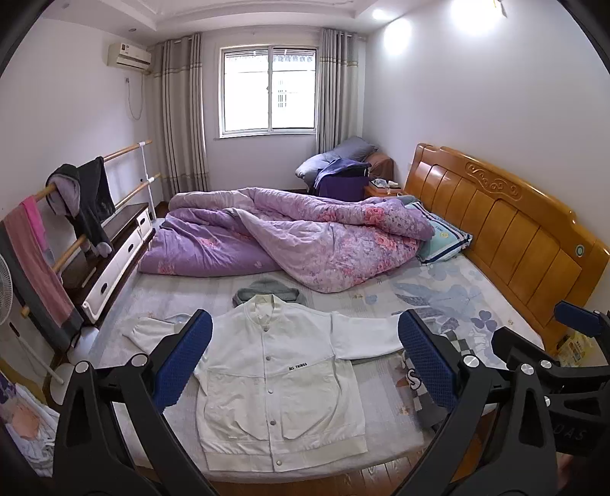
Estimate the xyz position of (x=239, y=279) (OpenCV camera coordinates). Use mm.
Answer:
(-359, 179, 1284)

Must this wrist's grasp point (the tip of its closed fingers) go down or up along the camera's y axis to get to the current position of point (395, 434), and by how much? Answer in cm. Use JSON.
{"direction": "down", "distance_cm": 67.4}

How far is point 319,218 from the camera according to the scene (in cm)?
157.2

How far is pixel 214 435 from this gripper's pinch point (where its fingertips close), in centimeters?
79.6

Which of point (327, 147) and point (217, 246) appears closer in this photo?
point (217, 246)

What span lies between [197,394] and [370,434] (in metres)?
0.669

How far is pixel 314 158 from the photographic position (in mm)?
3548

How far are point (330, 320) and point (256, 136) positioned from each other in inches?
137.49

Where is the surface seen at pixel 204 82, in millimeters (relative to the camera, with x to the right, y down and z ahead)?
(-1686, -2830, 2993)

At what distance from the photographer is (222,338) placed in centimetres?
93.8

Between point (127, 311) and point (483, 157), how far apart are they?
2.722 m

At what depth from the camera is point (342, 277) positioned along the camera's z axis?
4.176 feet

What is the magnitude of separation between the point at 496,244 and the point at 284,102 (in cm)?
379.9

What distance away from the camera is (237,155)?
145.72 inches

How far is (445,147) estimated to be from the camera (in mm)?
1829

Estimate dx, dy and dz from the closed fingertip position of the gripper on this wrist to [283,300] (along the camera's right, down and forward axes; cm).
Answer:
(-10.0, 24.1, 107.6)

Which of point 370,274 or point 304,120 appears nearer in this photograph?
point 370,274

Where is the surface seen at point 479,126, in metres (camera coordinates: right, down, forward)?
(1.512, -1.032, 1.348)

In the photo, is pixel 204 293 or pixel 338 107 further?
pixel 338 107

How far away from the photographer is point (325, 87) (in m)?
3.273

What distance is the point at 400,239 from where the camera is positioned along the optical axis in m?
1.448

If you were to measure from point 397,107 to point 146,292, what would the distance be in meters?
3.456

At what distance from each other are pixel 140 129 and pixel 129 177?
1.025 m

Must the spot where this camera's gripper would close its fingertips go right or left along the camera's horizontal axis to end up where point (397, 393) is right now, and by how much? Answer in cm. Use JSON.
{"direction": "right", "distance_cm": 40.3}

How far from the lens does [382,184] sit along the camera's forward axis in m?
2.915
